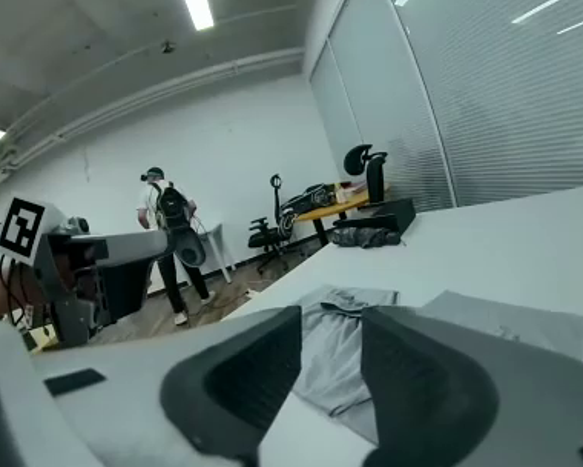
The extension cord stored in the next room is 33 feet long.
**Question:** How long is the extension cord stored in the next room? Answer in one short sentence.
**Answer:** The extension cord is 33 feet long.

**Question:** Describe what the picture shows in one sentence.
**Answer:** A black gripper is held over grey fabric on a white table in an office-like room, with a person wearing a backpack, some chairs and a desk in the background.

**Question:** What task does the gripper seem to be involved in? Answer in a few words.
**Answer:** Handling or folding cloth

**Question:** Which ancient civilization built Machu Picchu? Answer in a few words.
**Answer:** The Inca

**Question:** Pick the nearer of the spot seen at (339, 361) and pixel (493, 149).
**Answer:** spot seen at (339, 361)

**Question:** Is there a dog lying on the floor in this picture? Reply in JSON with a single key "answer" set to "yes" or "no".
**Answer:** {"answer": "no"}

